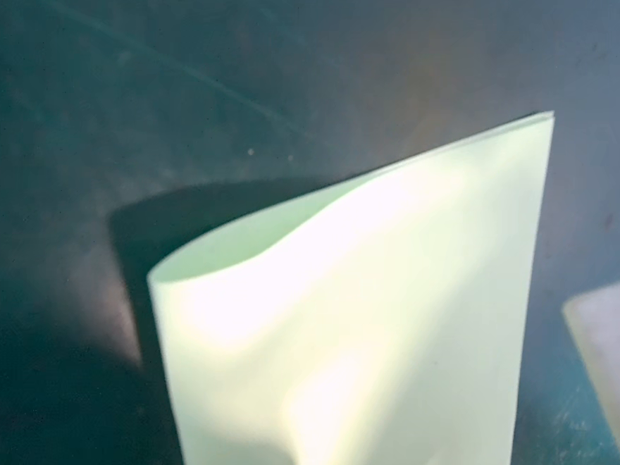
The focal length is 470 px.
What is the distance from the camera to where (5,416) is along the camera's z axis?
60 millimetres

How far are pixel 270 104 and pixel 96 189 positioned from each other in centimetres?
2.7

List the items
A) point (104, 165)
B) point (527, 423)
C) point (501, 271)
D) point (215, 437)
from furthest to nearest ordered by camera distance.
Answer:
point (527, 423) > point (501, 271) > point (215, 437) > point (104, 165)

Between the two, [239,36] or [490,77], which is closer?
[239,36]

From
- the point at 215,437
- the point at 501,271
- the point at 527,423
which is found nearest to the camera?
the point at 215,437

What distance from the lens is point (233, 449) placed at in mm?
83

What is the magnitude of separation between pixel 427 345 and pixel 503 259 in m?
0.028

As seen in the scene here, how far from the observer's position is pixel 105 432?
6.9 centimetres

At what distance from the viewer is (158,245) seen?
66 mm

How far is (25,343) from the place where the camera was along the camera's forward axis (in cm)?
5.9

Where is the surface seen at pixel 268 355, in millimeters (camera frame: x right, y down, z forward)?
(-8, 20, 82)

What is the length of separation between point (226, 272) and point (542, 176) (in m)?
0.082

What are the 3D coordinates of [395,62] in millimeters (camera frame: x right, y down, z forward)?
(14, -27, 81)

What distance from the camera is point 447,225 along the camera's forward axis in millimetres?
100

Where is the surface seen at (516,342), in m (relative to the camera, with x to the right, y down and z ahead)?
(0.056, 0.028, 0.133)

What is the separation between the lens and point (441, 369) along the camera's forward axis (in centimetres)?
11.4

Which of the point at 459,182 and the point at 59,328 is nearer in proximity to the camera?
the point at 59,328

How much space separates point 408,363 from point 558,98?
0.066 meters

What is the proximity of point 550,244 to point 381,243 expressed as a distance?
0.204ft

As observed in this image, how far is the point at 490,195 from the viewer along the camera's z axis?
10.5cm

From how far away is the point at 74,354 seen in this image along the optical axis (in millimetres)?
63

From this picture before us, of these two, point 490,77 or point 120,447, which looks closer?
point 120,447

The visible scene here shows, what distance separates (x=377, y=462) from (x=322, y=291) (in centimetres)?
4.8
